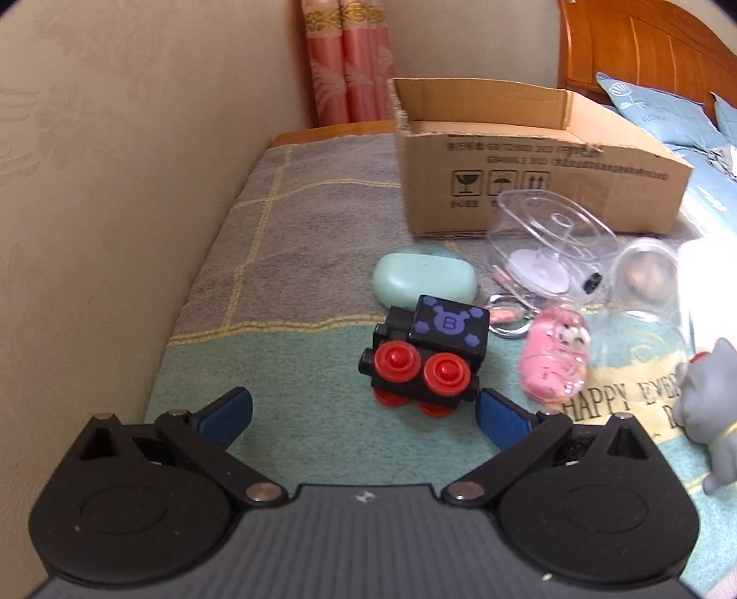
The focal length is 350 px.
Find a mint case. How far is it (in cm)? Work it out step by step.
Pixel: (424, 281)
Edges: (371, 280), (475, 271)
Size in the image = sqrt((475 - 371)^2 + (280 - 271)^2) = 104 px
Real size ≈ 6.0 cm
Depth = focal length * real size / size in the image = 350 * 6.0 / 104 = 20.2 cm
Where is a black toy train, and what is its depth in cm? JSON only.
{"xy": [426, 355], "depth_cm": 14.7}
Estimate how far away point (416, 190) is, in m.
0.209
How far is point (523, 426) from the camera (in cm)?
9.9
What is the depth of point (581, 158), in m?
0.181
